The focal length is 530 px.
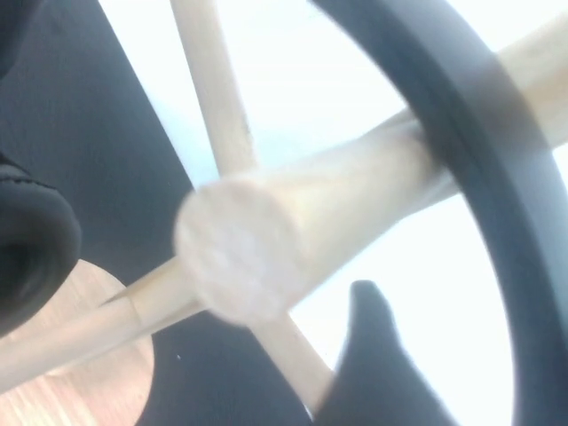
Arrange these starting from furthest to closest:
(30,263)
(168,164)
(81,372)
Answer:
(168,164), (81,372), (30,263)

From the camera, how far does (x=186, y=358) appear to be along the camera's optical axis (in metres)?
0.37

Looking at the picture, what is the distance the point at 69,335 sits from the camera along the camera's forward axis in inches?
7.95

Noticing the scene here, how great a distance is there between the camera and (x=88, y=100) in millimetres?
409

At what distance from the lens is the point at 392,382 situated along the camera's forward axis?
0.231ft

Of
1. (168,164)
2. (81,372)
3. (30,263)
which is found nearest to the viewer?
(30,263)

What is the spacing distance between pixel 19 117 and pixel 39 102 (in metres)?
0.02

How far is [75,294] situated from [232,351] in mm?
123

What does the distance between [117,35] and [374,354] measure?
0.43 metres

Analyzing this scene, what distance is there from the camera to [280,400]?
0.41 meters

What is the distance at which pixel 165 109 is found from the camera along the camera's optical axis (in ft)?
1.49

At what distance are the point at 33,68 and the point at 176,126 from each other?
11.4cm

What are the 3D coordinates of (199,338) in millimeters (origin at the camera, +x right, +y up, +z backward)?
(-55, -85, -380)

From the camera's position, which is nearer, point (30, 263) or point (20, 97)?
point (30, 263)

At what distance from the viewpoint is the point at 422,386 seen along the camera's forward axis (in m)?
0.07

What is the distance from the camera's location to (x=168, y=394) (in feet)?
1.14

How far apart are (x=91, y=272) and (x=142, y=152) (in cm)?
12.0

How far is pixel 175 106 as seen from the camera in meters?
0.45

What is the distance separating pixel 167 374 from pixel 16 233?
0.632ft

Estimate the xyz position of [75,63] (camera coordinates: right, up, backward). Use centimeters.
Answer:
(-15.3, 11.9, -41.3)

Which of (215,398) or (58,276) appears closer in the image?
(58,276)

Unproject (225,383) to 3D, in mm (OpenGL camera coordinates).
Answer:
(-36, -117, -381)
